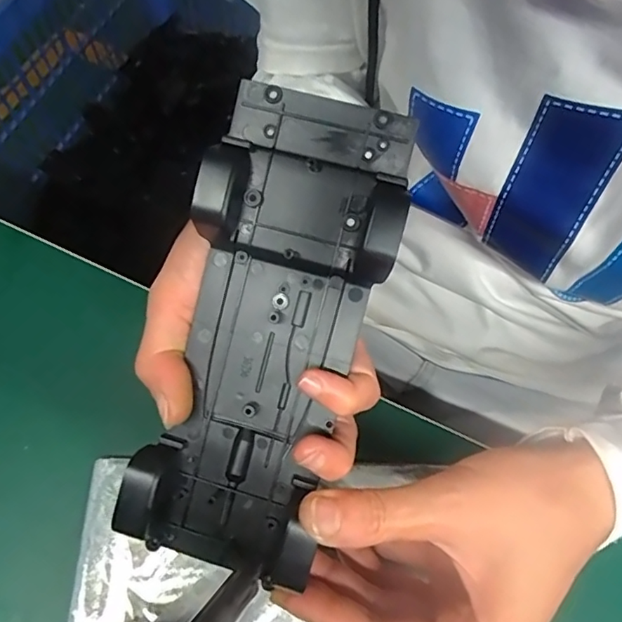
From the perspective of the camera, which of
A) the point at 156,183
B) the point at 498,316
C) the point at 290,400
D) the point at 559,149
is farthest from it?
the point at 156,183

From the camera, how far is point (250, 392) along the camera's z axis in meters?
0.219

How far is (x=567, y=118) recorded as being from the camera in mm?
241

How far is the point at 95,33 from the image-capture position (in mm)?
1081

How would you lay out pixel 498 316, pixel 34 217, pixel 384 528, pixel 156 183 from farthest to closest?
pixel 156 183, pixel 34 217, pixel 498 316, pixel 384 528

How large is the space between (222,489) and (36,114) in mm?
1028

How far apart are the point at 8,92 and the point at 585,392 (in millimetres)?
1031

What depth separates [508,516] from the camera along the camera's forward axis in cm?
19.7

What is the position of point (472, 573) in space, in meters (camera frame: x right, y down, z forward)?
(0.061, 0.099, 0.200)

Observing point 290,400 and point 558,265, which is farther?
point 558,265

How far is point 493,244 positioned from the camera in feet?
1.051

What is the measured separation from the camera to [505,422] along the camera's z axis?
43.3cm

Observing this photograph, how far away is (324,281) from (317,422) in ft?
0.189

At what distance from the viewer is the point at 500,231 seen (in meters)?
0.304

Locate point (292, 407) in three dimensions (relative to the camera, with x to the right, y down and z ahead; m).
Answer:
(-0.008, 0.040, 0.218)

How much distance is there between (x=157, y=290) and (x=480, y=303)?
0.823 ft

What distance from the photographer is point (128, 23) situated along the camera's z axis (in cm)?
115.2

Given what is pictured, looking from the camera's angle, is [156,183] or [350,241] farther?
[156,183]

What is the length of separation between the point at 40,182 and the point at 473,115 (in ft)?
3.382

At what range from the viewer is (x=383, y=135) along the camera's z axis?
20.5 centimetres

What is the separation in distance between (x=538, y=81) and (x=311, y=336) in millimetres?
152

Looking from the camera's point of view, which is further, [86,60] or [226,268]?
[86,60]

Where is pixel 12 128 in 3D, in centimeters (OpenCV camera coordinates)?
(-54.0, -32.9, 96.1)
